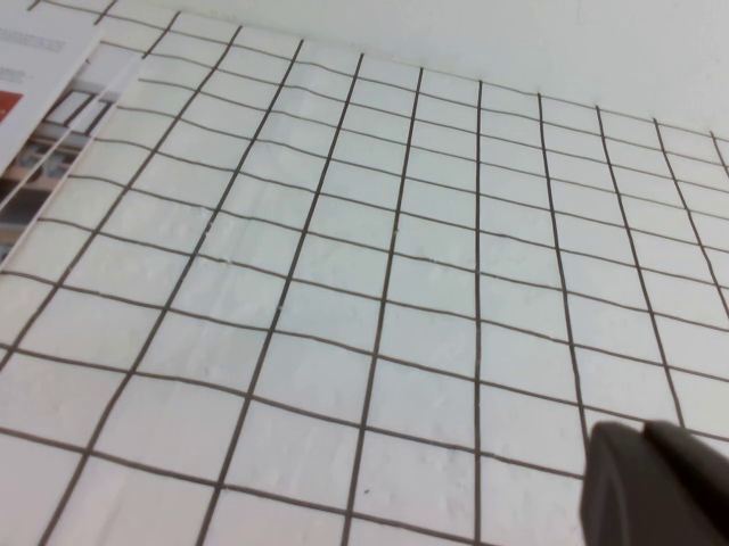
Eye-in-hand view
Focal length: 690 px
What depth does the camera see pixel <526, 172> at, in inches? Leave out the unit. 21.5
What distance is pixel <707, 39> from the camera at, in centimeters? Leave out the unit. 60.7
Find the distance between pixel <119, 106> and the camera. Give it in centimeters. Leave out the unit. 49.8
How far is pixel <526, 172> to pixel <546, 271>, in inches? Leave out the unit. 4.7
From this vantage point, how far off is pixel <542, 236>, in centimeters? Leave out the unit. 48.5
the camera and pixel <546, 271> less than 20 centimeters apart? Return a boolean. false
